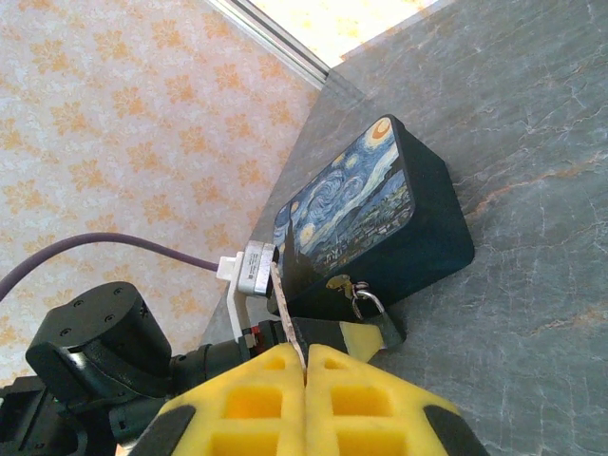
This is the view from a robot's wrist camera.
Prompt: Depth check: which is nearer the camera, the padlock at (360, 297) or the spot at (120, 335)?
Response: The spot at (120, 335)

Prompt: Depth check: which is nearer the camera, the spot at (180, 327) or the spot at (407, 237)?
Response: The spot at (407, 237)

Prompt: Depth check: which is nearer the camera, the spot at (45, 75) or the spot at (326, 265)?
Response: The spot at (326, 265)

Prompt: what is distance of the spot at (106, 249) to the camera
Response: About 642 mm

Prompt: Please give distance of the spot at (180, 327) from the spot at (106, 249).
Response: About 197 mm

